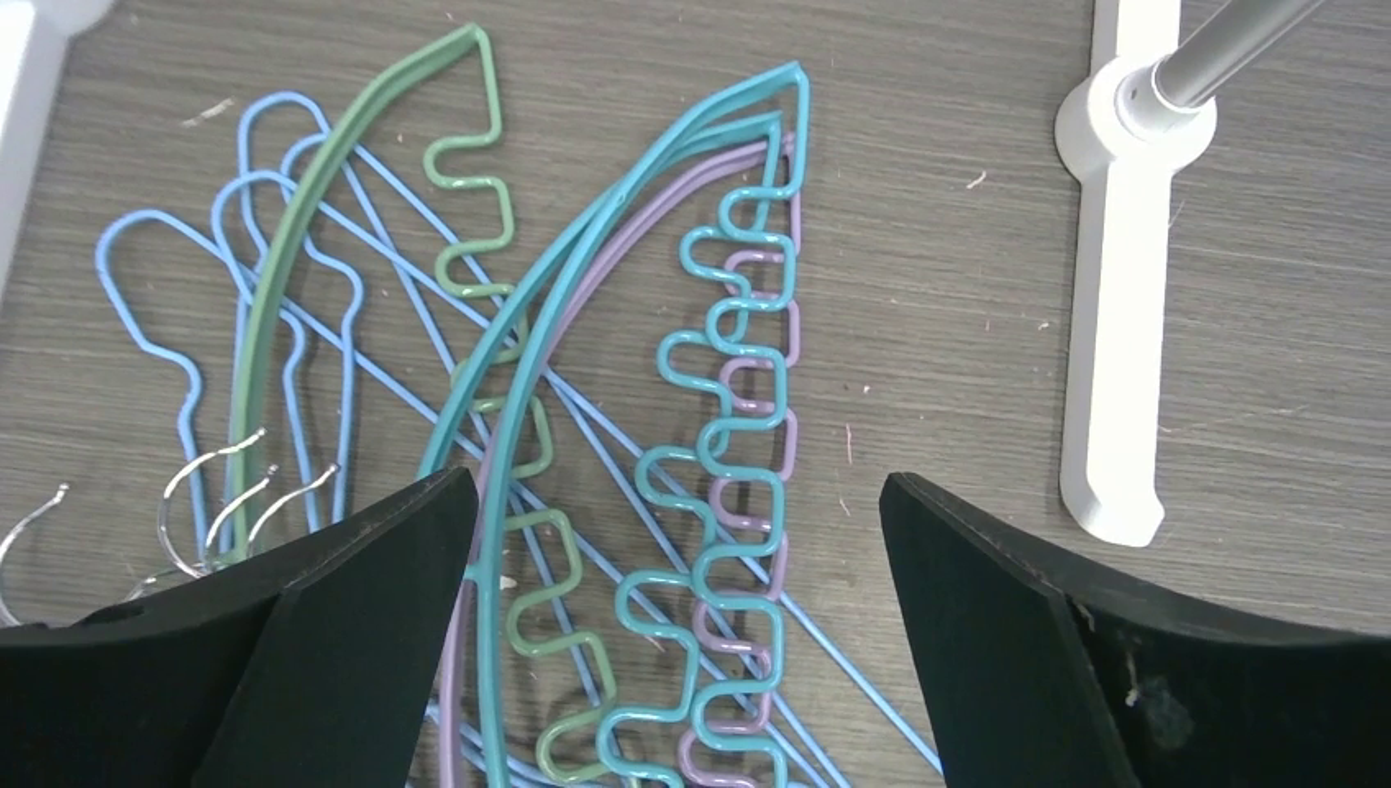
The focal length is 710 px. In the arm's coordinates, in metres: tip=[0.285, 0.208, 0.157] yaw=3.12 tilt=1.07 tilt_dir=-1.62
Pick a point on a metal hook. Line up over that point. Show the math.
Metal hook: pixel (36, 516)
Where the gripper would land: (664, 517)
Gap right in the image ≈ -0.246 m
Gap up in the image ≈ 0.001 m
Image right, in the arm's axes = (cos(yaw), sin(yaw)) = (cos(3.12), sin(3.12)) = (-1.000, 0.022)
Image up, in the arm's axes = (-sin(yaw), cos(yaw)) = (-0.022, -1.000)
Move = gap right × image right + gap up × image up = -0.246 × (-1.000, 0.022) + 0.001 × (-0.022, -1.000) = (0.246, -0.006) m
Goal = tip + move = (0.285, 0.208) + (0.246, -0.006) = (0.531, 0.202) m
Length of the move = √(0.246² + (-0.006)²) = 0.246 m
Lined up already (within 0.02 m)? 0.246 ≥ 0.02, so no
